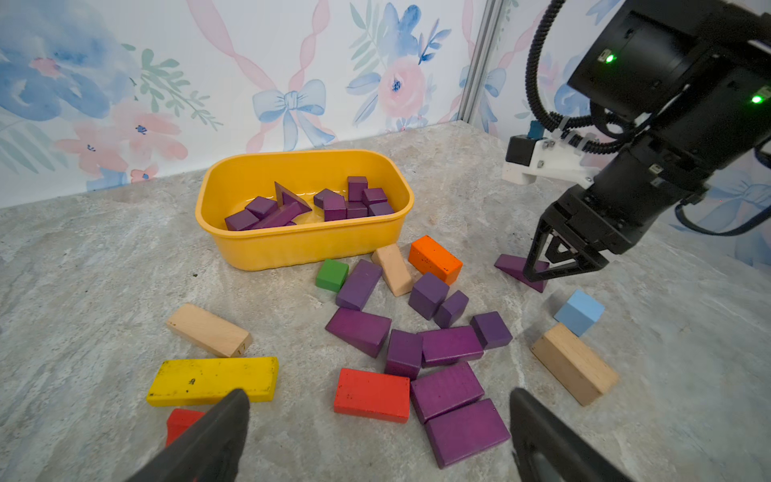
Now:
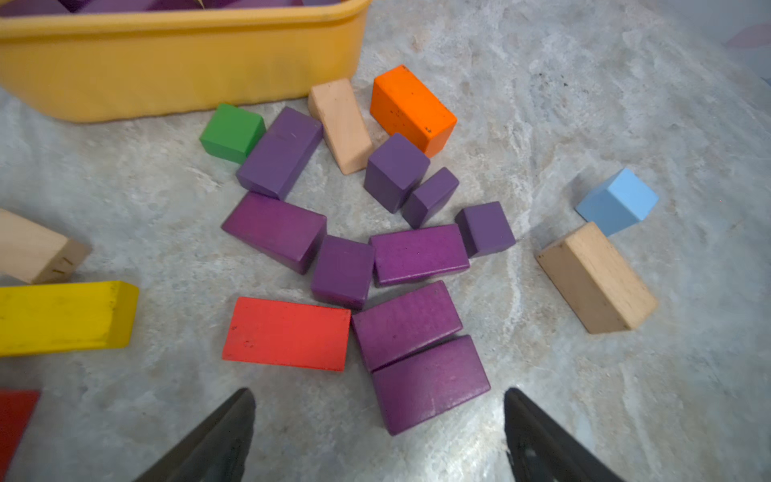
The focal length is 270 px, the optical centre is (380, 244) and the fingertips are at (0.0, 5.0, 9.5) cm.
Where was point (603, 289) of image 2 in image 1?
[576, 366]
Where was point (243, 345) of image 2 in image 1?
[346, 397]
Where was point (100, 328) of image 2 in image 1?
[266, 383]
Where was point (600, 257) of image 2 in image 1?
[569, 344]
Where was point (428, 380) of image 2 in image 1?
[465, 428]
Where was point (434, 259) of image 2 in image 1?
[459, 347]
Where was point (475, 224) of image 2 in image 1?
[483, 326]
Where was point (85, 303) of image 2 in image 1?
[258, 368]
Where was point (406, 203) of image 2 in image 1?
[437, 312]
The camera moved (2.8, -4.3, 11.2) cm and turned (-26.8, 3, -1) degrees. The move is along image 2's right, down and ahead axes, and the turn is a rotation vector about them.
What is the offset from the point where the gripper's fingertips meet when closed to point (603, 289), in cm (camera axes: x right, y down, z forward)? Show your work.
Same point in image 1: (576, 366)
Lens distortion: small
Without the rotation = (576, 366) rotated by (26.8, -3, 1) degrees = (538, 233)
Parallax in x = 538 - 603 = -65 px
Pixels from centre = 538 - 380 = 158 px
Depth = (focal length * move right - pixels from centre * move ahead) / parallax = (270 * 2.8 - 158 * 11.2) / (-65) = (756 - 1769.6) / (-65) = -1013.6 / (-65) = 15.6 cm
Right of the camera: about 12.9 cm
Down from the camera: about 2.4 cm
From the fingertips = (right, down, depth) - fingertips = (12.9, 2.4, 15.6) - (0.0, 5.0, 9.5) = (12.9, -2.6, 6.1) cm
Is that point where the fingertips would close? no
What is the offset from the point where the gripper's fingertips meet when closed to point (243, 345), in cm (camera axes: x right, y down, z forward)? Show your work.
Same point in image 1: (346, 397)
Lens distortion: small
Without the rotation = (346, 397) rotated by (26.8, -3, 1) degrees = (335, 257)
Parallax in x = 335 - 243 = 92 px
Pixels from centre = 335 - 380 = -45 px
Depth = (focal length * move right - pixels from centre * move ahead) / parallax = (270 * 2.8 - (-45) * 11.2) / 92 = (756 - (-504)) / 92 = 1260 / 92 = 13.7 cm
Right of the camera: about -6.9 cm
Down from the camera: about 4.8 cm
From the fingertips = (right, down, depth) - fingertips = (-6.9, 4.8, 13.7) - (0.0, 5.0, 9.5) = (-6.9, -0.2, 4.2) cm
Is that point where the fingertips would close? no
